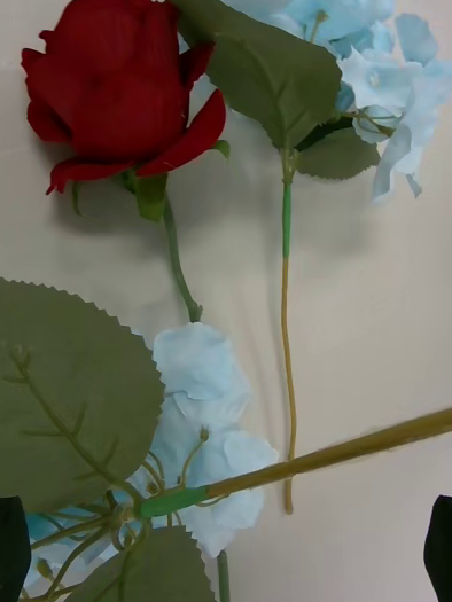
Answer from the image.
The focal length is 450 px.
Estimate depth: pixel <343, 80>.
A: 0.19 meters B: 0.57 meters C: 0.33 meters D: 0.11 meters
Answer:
A
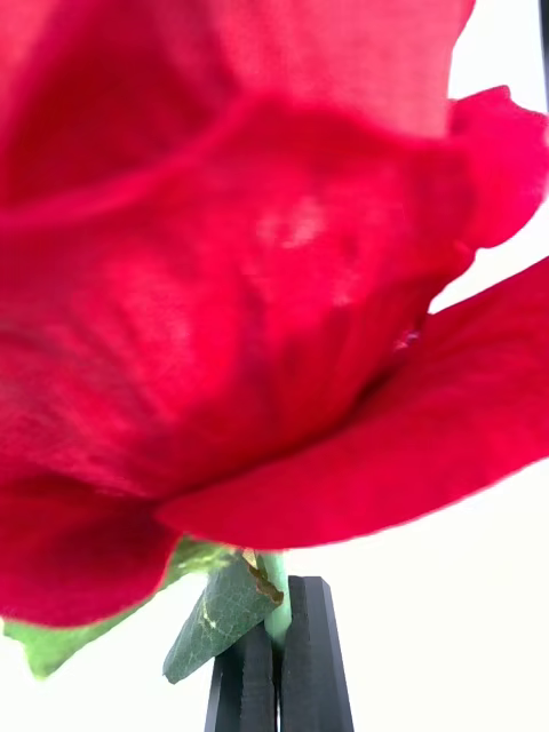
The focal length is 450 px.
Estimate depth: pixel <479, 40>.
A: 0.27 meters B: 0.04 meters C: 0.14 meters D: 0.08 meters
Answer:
A
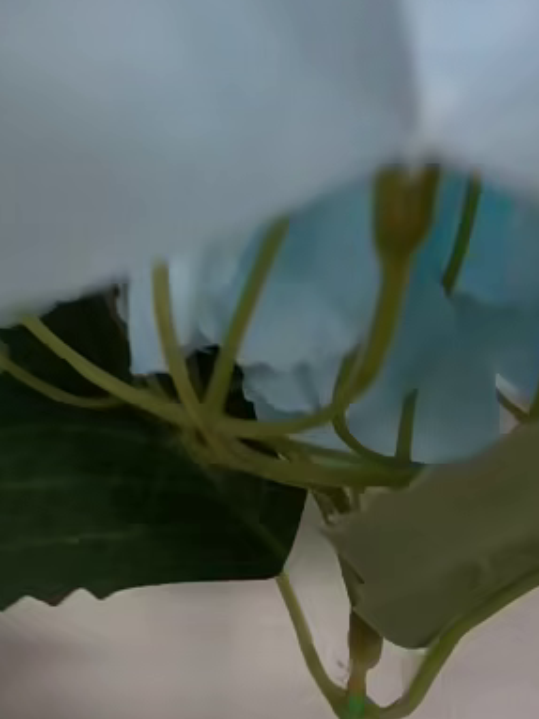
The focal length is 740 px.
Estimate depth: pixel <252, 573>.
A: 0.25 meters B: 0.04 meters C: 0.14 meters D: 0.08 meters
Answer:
C
